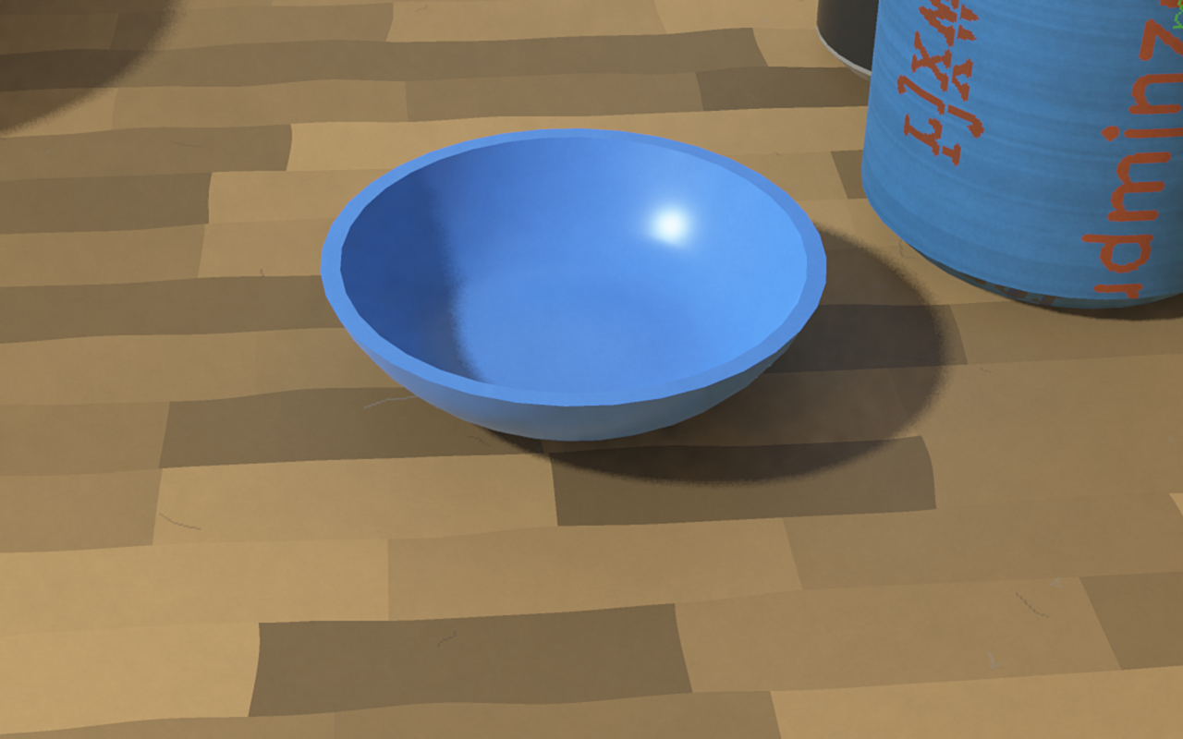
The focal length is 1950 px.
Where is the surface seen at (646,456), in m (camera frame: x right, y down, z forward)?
(0.008, 0.013, 0.295)

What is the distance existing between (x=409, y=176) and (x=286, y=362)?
0.037m

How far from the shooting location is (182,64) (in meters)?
0.395

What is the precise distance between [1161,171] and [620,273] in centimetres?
8.8

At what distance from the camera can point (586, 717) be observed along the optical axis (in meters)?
0.252

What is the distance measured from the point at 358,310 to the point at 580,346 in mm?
37

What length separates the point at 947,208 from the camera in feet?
1.055

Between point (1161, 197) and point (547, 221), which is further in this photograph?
point (547, 221)

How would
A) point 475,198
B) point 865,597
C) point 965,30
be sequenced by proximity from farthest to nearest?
point 475,198 → point 965,30 → point 865,597

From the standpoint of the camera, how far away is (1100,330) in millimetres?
323

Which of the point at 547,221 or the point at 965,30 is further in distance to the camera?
the point at 547,221

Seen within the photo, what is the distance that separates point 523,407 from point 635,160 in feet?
0.239

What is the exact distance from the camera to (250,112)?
0.380 m

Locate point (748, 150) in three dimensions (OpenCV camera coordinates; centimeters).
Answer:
(3.0, -4.2, 37.0)

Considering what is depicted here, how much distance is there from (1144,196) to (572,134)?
94mm

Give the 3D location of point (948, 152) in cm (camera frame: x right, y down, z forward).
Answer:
(5.8, -3.5, 31.6)

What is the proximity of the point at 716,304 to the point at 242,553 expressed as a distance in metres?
0.089

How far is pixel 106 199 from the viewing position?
1.159 feet

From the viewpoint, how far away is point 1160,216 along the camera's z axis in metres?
0.311

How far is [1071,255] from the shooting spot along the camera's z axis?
0.315 metres

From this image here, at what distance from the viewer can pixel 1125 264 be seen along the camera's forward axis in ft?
1.036

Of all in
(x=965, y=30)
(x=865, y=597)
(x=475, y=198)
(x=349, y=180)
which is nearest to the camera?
(x=865, y=597)
